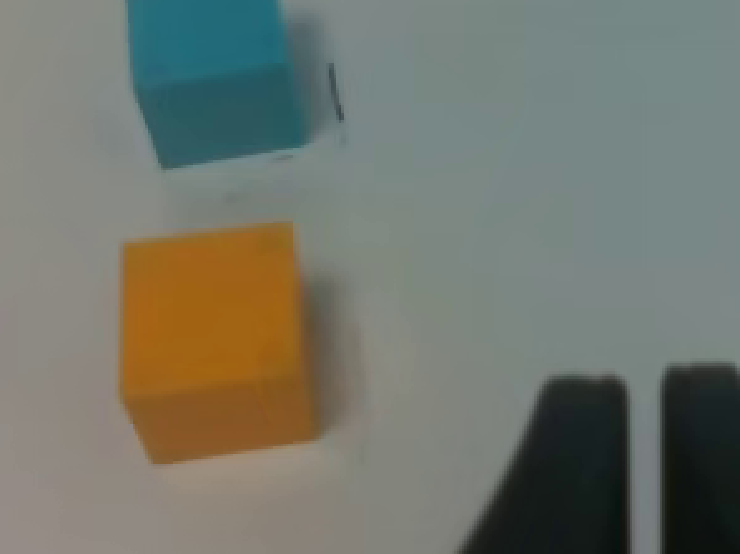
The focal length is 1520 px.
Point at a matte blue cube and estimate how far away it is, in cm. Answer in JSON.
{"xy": [209, 48], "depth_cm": 40.3}
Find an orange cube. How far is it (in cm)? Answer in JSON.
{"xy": [214, 382], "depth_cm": 34.9}
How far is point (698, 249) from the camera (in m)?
0.416
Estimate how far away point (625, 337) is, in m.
0.399
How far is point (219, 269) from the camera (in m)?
0.366
